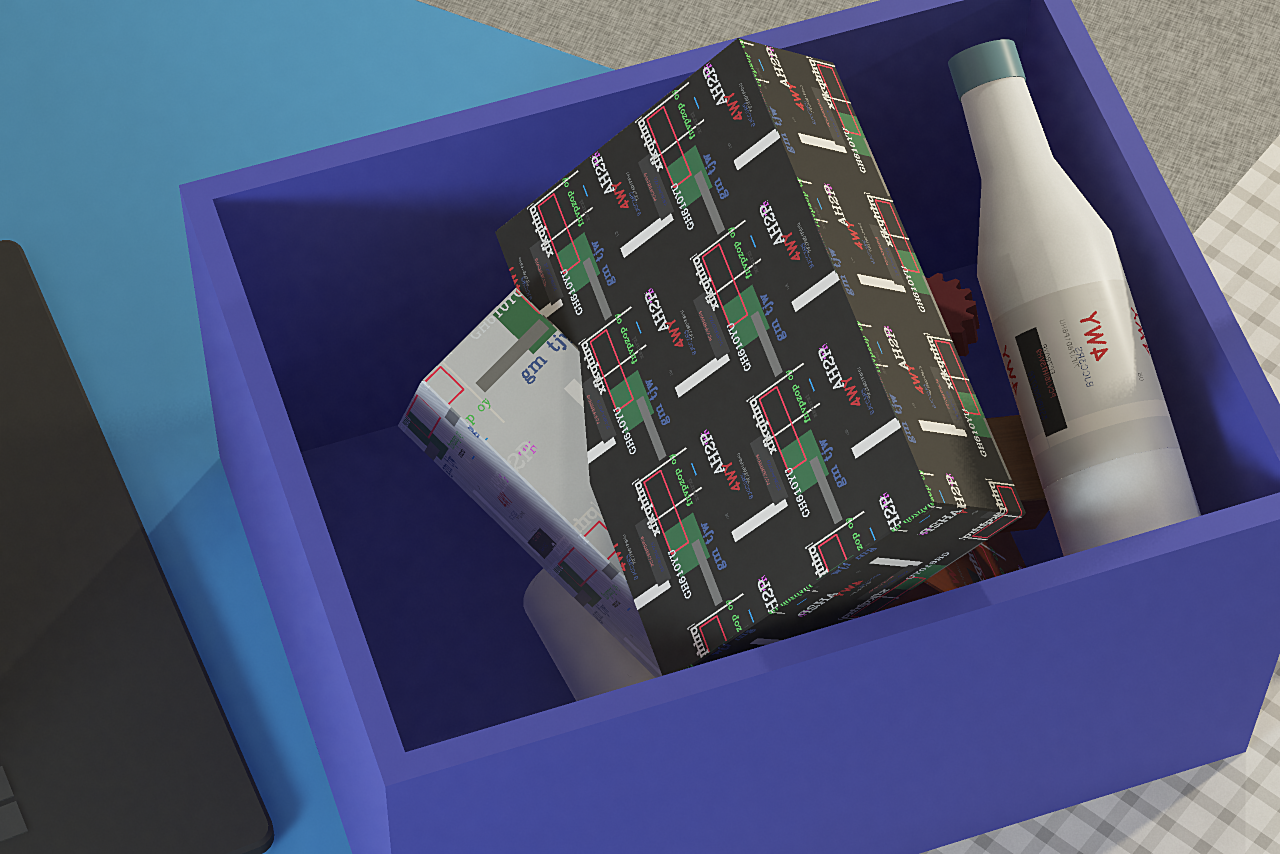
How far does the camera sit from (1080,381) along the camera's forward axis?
1.53 meters

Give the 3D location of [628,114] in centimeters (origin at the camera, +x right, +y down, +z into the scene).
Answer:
(-0.5, -13.7, 160.9)

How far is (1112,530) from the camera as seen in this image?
59.84 inches

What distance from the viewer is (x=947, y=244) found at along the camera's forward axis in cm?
178.8

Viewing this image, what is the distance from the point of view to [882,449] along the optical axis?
1.42 meters

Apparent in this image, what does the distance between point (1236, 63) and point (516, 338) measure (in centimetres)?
166.7

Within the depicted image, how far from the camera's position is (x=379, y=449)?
68.83 inches

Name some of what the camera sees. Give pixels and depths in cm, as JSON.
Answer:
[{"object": "box", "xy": [758, 363], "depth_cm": 146.7}]

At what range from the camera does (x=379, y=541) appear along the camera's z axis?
172.1 centimetres

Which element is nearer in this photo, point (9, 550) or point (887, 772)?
point (887, 772)

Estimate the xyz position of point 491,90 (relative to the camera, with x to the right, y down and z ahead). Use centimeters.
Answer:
(-7.5, -17.1, 186.8)

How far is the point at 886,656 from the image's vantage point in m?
1.47

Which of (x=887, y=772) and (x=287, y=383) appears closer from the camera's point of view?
(x=887, y=772)

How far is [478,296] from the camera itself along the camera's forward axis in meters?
1.69

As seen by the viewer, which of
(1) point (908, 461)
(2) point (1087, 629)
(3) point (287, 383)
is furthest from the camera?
(3) point (287, 383)

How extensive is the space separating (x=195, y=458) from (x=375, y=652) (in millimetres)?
139

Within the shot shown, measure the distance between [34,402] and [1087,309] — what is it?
0.52 meters

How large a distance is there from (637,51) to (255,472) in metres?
1.53
